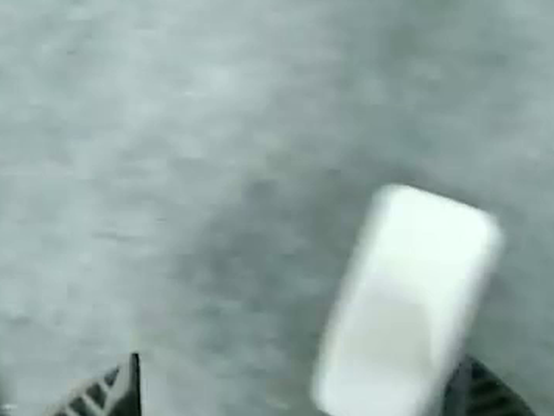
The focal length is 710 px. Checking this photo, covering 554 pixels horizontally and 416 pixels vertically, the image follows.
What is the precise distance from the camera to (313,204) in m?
0.157

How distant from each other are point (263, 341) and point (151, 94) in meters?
0.064

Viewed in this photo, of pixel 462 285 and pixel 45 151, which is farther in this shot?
pixel 45 151

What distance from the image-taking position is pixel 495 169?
14.7 centimetres

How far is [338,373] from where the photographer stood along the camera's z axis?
13.4 centimetres

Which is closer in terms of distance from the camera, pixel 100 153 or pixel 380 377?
pixel 380 377

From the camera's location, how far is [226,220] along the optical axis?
0.162 metres

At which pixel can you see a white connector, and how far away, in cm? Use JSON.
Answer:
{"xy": [403, 318], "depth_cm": 13.2}

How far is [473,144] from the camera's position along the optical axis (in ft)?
0.487

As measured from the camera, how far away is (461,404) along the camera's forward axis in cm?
10.9

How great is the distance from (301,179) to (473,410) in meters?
0.067

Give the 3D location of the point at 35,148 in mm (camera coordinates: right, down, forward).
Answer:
(-61, -15, 174)

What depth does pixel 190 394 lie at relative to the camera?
0.161 m

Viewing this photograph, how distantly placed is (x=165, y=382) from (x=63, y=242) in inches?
1.70

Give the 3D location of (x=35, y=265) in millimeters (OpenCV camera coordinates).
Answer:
(-61, 14, 173)

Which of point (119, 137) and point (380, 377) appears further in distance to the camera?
point (119, 137)

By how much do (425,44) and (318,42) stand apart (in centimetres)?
2.2

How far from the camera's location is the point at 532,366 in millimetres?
144
